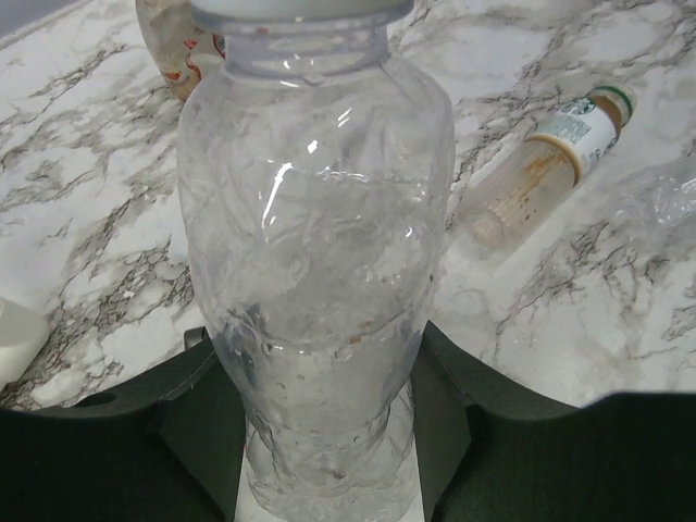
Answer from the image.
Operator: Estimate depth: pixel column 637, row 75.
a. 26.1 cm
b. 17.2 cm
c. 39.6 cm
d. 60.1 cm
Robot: c. 39.6 cm
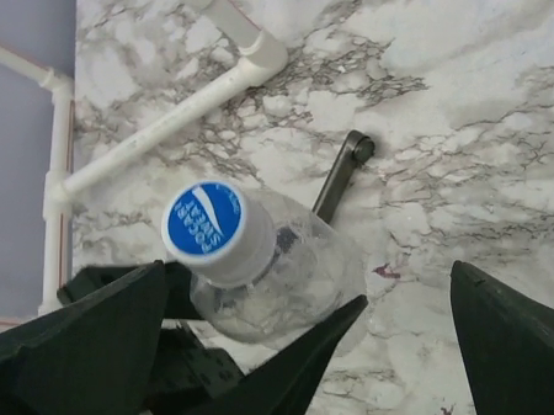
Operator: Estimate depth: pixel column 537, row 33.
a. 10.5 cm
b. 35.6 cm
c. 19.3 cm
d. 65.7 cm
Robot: b. 35.6 cm
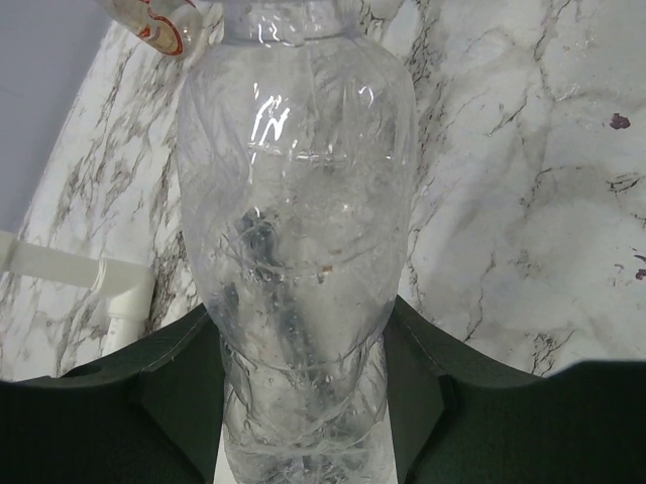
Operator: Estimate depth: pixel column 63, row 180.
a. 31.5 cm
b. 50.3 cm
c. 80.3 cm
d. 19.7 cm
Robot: b. 50.3 cm
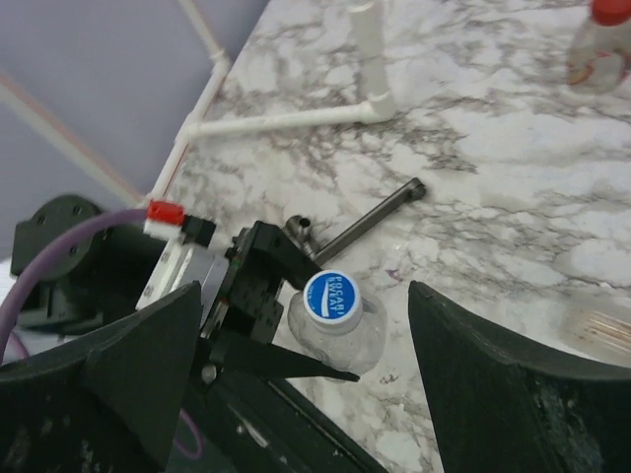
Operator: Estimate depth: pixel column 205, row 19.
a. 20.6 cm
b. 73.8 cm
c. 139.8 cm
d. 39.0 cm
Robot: b. 73.8 cm
